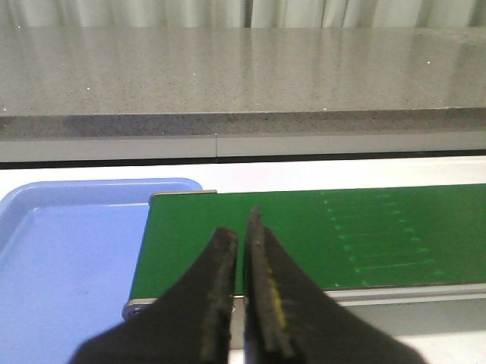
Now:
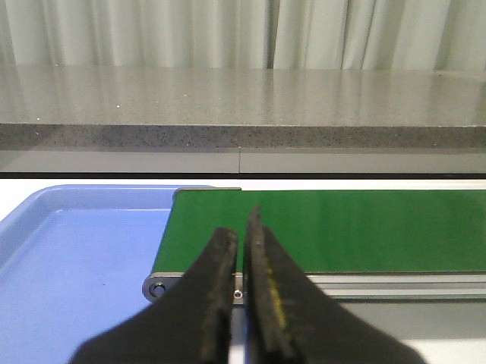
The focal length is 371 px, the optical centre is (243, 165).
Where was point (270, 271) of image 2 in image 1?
on the gripper
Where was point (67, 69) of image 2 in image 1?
[31, 33]
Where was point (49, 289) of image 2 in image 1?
[34, 301]
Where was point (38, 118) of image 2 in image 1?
[4, 109]
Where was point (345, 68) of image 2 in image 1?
[326, 26]
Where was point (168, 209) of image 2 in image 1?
[146, 203]
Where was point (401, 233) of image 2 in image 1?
[366, 241]
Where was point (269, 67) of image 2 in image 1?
[246, 25]
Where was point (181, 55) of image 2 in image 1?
[152, 15]
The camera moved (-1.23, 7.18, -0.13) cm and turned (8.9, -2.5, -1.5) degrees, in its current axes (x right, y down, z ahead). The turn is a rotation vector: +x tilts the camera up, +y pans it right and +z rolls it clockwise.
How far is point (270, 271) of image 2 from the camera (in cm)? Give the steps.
In image 1: it moves with the camera, so can't triangulate
Estimated depth ≈ 8.6 cm
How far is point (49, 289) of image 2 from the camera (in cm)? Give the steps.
In image 1: (34, 301)
Lens distortion: small
Corrected for the turn = (34, 301) rotated by (-8.9, 2.5, 1.5) degrees = (37, 361)
Parallax in y = 361 − 289 = 72 px
Pixels from centre = 361 − 165 = 196 px
Depth = (focal length × move down − pixels from centre × move ahead) / parallax = (371 × 7.18 − 196 × (-0.13)) / 72 = (2663.78 − (-25.48)) / 72 = 2689.26 / 72 = 37.4 cm
